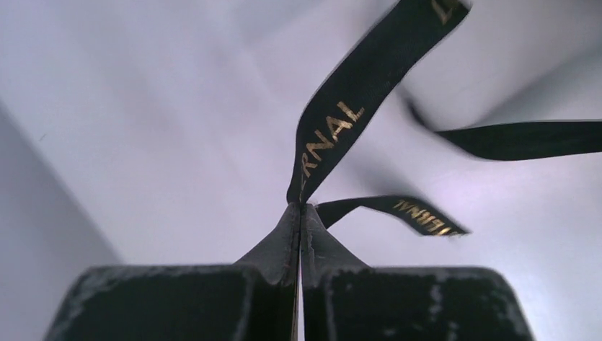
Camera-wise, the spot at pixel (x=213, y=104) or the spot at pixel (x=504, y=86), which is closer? That would be the spot at pixel (x=504, y=86).
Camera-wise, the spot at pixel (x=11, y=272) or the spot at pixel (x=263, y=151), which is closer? That would be the spot at pixel (x=263, y=151).
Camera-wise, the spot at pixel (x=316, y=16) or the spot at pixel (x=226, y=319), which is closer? That would be the spot at pixel (x=226, y=319).
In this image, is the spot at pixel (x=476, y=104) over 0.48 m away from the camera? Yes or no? No
